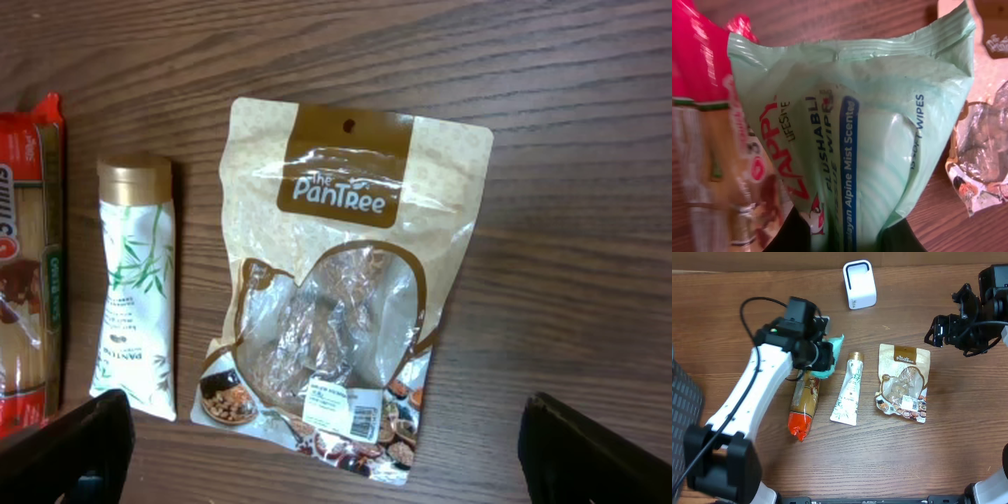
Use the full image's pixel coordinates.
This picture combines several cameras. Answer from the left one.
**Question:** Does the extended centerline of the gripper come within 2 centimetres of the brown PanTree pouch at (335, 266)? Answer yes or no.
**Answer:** no

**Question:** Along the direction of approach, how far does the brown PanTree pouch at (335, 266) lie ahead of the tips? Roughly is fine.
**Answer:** about 17 centimetres

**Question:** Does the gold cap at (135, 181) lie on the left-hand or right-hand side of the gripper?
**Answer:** left

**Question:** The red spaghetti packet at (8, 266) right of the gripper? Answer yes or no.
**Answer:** no

